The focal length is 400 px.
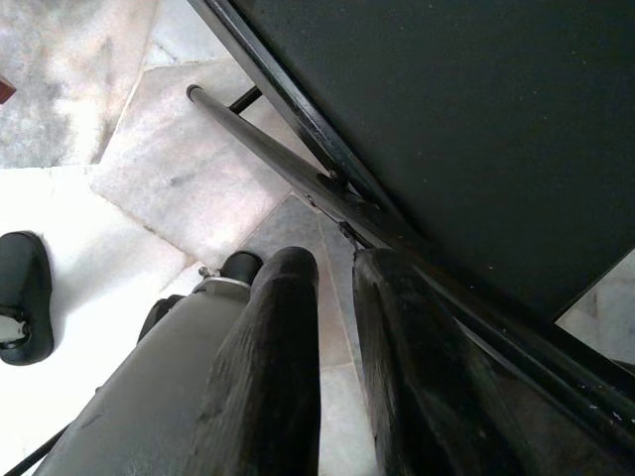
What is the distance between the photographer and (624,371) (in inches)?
5.98

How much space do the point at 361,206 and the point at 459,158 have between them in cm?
6.6

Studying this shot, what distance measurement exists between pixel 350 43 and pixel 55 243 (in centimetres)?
58.7

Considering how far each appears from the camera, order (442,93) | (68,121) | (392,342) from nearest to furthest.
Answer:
(392,342) < (442,93) < (68,121)

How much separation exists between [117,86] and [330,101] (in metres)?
0.499

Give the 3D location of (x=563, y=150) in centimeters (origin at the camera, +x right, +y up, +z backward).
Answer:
(15.1, 5.3, -24.4)

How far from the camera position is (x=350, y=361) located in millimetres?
678

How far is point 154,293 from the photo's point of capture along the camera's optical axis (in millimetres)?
641

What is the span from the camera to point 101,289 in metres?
0.628

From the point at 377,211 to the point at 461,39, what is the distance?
112mm

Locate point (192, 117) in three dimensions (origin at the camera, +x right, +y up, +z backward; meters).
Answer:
(-0.191, 0.182, -0.614)

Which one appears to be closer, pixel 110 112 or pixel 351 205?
pixel 351 205

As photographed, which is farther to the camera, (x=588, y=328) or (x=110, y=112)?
(x=588, y=328)

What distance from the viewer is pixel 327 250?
0.659m

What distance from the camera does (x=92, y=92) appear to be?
1.948 feet

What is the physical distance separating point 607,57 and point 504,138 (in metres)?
0.083

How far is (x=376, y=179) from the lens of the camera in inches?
9.49

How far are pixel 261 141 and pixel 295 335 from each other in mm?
322

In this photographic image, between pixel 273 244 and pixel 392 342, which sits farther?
pixel 273 244

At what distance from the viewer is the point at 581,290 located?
0.831 feet

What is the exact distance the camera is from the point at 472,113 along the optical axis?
0.235m

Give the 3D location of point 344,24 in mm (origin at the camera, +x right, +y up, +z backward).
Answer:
(16, 119, -224)

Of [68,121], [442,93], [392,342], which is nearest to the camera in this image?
[392,342]
